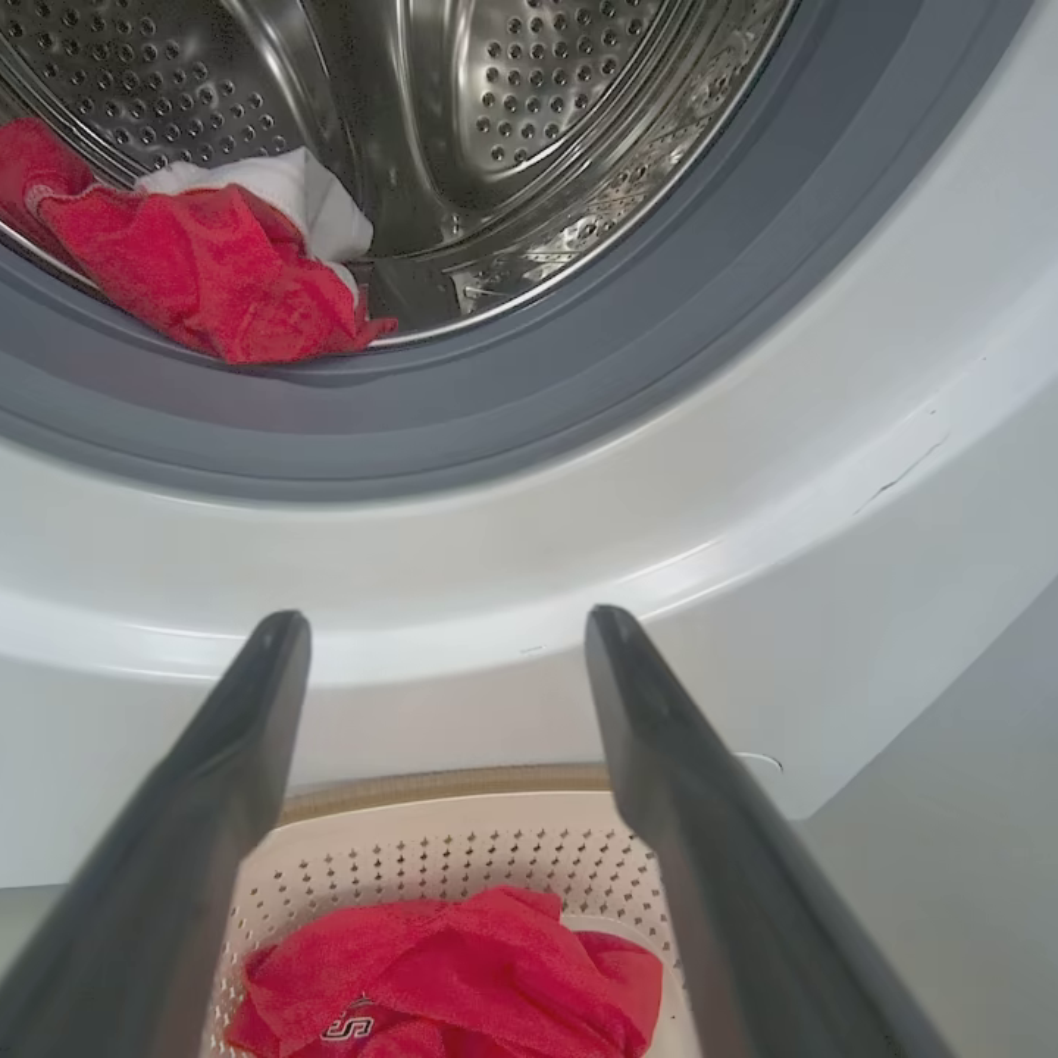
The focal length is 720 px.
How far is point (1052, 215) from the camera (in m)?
0.197
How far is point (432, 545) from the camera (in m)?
0.271
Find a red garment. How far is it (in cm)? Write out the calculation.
Location: (193, 254)
Opposite edges: (140, 318), (213, 190)
Apparent size = √((213 - 140)² + (318 - 190)²) = 147 px
Physical size ≈ 5.1 cm
Distance from the camera = focal length × physical size / apparent size = 720 × 5.1 / 147 = 25.0 cm
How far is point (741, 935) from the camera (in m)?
0.061
